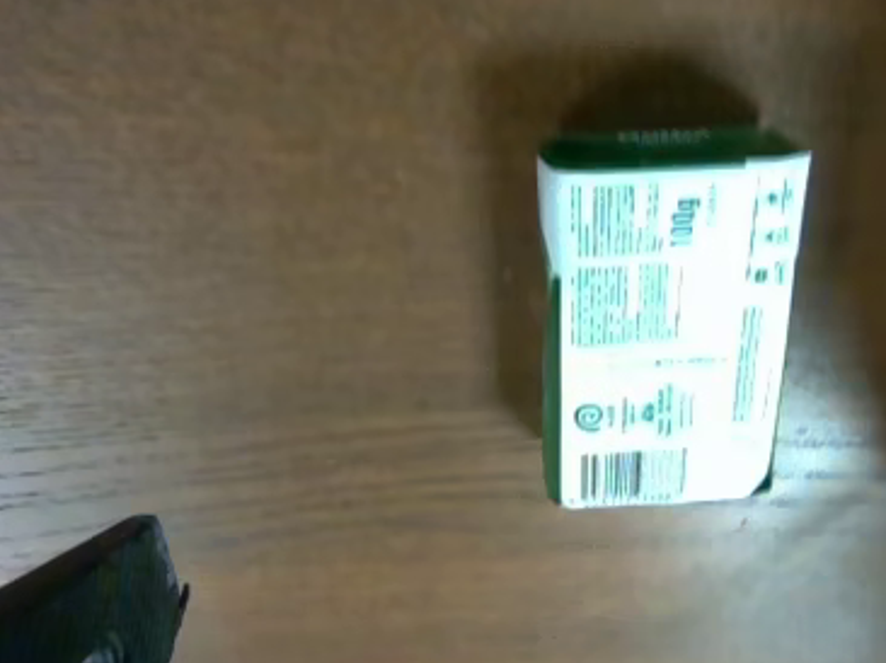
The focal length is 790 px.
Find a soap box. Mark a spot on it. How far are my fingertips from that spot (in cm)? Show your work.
Where the fingertips would meet: pixel (550, 556), depth ≈ 9.5 cm
Soap box: pixel (671, 204), depth ≈ 16.2 cm
Forward = object depth - fingertip depth = 16.2 - 9.5 = 6.7 cm
Right of the fingertips ≈ 2.4 cm
Down from the fingertips ≈ -4.9 cm
Total distance = √(forward² + right² + down²) = √(6.7² + 2.4² + (-4.9)²) = 8.6 cm
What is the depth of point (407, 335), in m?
0.197
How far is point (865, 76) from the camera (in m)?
0.186
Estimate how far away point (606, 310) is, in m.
0.170
